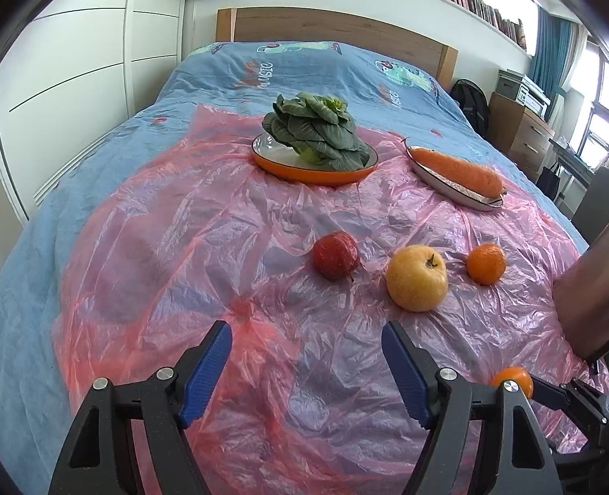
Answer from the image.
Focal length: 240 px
How far off is the leafy green vegetable located at (316, 131) from whoever took this picture in metres? Digits only.

0.262

How far from the camera would you say the spot at pixel (305, 330) is in metres? Digits only.

0.147

From this vantage point, how far off is the white oval plate located at (454, 189) in metres? Digits only.

0.287

What's the distance from my viewpoint to the red apple located at (336, 255) in metres? Digits only.

0.172

How far off is the red apple located at (336, 255) from the orange plate located at (304, 175) in metres? Digits only.

0.123

Please report the distance between the lens and the spot at pixel (299, 129). Answer in metres. Digits only.

0.261

Quick one: depth of the yellow apple located at (417, 278) in metres? Digits only.

0.157

